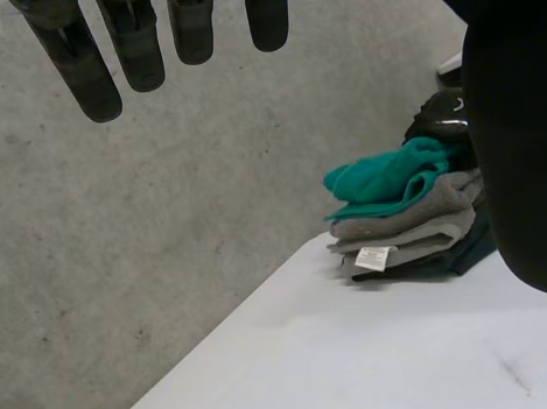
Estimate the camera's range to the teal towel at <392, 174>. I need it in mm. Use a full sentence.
The z-distance from the camera to the teal towel at <392, 174> is 586 mm.
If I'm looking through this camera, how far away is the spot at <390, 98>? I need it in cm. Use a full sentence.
The spot at <390, 98> appears at a camera distance of 138.2 cm.
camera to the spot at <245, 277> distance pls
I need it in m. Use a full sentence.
The distance from the camera to the spot at <245, 277> is 0.850 m.
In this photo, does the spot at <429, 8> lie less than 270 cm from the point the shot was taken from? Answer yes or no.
yes
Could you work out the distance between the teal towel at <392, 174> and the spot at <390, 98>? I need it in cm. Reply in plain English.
Straight-line distance, the teal towel at <392, 174> to the spot at <390, 98>: 86.6 cm.
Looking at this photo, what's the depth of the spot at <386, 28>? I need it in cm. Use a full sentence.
From where the picture was taken, the spot at <386, 28> is about 145.3 cm away.
